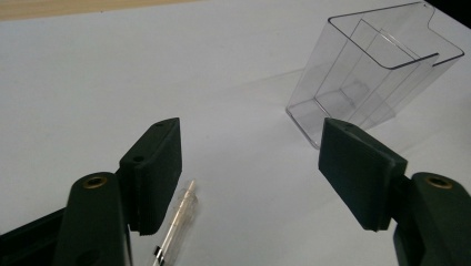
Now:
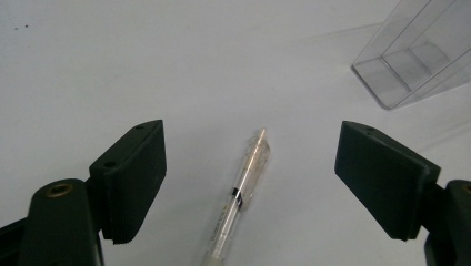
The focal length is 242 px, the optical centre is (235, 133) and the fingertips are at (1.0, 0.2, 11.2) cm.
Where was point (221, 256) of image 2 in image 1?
out of view
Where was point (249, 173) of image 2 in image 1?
[173, 229]
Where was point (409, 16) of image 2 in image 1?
[330, 58]
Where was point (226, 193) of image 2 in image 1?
[151, 251]
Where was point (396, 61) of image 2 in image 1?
[328, 101]
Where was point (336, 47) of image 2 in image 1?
[272, 90]
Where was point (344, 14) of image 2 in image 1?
[282, 58]
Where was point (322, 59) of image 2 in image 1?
[258, 103]
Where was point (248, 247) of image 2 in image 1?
out of view
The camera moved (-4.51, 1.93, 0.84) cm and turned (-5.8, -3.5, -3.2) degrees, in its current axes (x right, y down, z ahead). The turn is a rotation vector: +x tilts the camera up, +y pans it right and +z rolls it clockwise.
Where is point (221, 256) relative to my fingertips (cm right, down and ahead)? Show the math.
Match in image 1: out of view, so can't triangulate
Depth ~ 14.4 cm
Right of the camera = (x - centre x) * depth / focal length = (221 - 235) * 14.4 / 242 = -0.8 cm
Down from the camera = (y - centre y) * depth / focal length = (256 - 133) * 14.4 / 242 = 7.3 cm
From the fingertips = (right, down, depth) - fingertips = (-0.8, 7.3, 14.4) - (1.0, 0.2, 11.2) = (-1.8, 7.1, 3.2) cm
Is that point where the fingertips would close? no
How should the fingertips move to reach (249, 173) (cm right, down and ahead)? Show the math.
Match in image 1: (173, 229)
Lens distortion: small
Without the rotation = (173, 229) rotated by (5.8, 3.5, 3.2) degrees = (186, 198)
Disparity in x = 186 - 249 = -63 px
Pixels from centre = 186 - 235 = -49 px
Depth = (focal length * move right - pixels from centre * move ahead) / disparity = (242 * (-4.51) - (-49) * 0.84) / (-63) = (-1091.42 - (-41.16)) / (-63) = -1050.26 / (-63) = 16.7 cm
Right of the camera = (x - centre x) * depth / focal length = (249 - 235) * 16.7 / 242 = 1.0 cm
Down from the camera = (y - centre y) * depth / focal length = (173 - 133) * 16.7 / 242 = 2.8 cm
From the fingertips = (right, down, depth) - fingertips = (1.0, 2.8, 16.7) - (1.0, 0.2, 11.2) = (0.0, 2.6, 5.5) cm
Is that point where the fingertips would close? no
